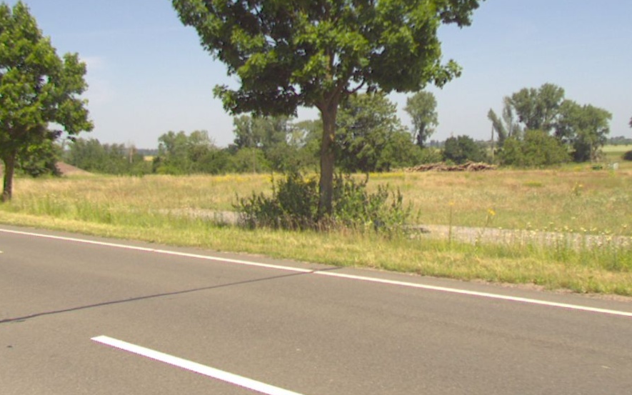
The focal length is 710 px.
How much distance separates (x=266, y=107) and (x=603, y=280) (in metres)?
8.77

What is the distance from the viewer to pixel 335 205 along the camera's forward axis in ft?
48.9

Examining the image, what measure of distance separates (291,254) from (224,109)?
4778 mm

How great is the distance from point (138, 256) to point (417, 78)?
6.57 metres

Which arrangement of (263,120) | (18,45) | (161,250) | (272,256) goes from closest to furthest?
(272,256), (161,250), (263,120), (18,45)

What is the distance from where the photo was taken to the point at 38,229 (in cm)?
1731

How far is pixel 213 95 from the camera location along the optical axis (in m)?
14.7

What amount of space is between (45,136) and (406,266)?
20.6 metres

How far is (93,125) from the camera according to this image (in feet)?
85.9

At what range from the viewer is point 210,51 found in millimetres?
16095

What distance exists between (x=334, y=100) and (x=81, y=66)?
15093 mm

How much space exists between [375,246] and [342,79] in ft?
13.4

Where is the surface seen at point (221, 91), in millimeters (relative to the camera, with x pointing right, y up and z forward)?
(-1969, 2155, 14786)

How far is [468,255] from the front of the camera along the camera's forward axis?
10.8 meters

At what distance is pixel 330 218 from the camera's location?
15.3m

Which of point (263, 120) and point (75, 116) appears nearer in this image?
point (263, 120)

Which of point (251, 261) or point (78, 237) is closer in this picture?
point (251, 261)

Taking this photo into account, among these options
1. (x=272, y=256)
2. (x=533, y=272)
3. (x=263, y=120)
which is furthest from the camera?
(x=263, y=120)

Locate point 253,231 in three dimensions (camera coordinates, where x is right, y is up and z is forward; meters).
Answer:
(-1.33, -0.70, 15.35)

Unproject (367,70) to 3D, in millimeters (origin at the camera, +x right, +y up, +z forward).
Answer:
(1076, 2574, 14747)

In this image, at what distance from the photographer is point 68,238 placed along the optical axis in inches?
578

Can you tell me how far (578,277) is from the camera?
8.74 m

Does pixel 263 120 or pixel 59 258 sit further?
pixel 263 120
